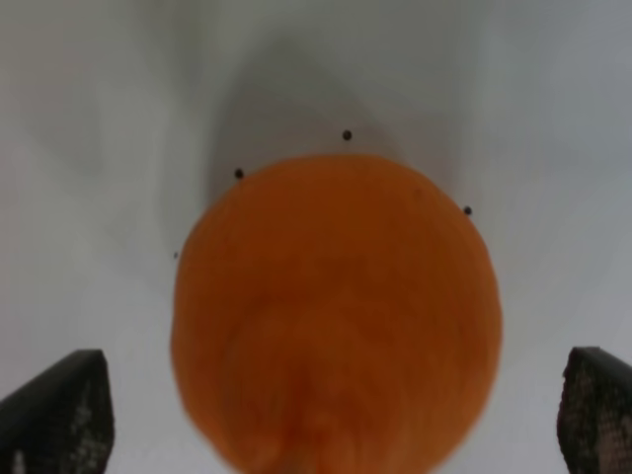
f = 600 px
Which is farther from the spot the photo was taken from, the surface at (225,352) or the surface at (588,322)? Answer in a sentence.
Between the surface at (225,352) and the surface at (588,322), the more distant from the lens is the surface at (588,322).

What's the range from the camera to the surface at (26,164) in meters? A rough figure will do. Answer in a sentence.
The surface at (26,164) sits 0.18 m from the camera.

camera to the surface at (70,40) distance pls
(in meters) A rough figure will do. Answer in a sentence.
Looking through the camera, the surface at (70,40) is about 0.17 m away.

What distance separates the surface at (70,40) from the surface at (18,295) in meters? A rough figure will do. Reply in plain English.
Straight-line distance, the surface at (70,40) to the surface at (18,295): 0.08 m.

